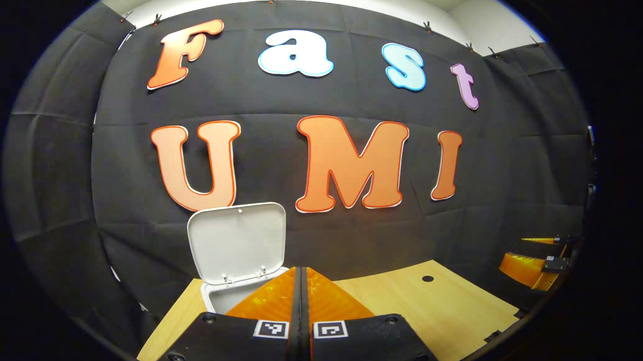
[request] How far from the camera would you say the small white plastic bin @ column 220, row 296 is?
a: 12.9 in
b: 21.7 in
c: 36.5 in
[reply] a
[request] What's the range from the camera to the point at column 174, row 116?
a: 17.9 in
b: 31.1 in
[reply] a
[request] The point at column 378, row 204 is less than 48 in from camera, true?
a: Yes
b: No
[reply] a
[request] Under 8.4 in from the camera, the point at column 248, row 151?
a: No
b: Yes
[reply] a
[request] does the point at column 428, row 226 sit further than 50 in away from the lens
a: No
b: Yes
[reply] a
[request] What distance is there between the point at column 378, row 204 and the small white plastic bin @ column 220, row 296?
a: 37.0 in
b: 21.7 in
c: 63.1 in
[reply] b
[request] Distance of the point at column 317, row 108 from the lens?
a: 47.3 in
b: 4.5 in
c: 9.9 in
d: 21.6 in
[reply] d
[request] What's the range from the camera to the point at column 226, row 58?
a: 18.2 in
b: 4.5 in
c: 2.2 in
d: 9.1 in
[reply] a
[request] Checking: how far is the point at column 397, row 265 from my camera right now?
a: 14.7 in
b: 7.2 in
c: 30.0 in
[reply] c
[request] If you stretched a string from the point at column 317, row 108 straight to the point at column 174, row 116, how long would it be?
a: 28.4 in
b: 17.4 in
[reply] b
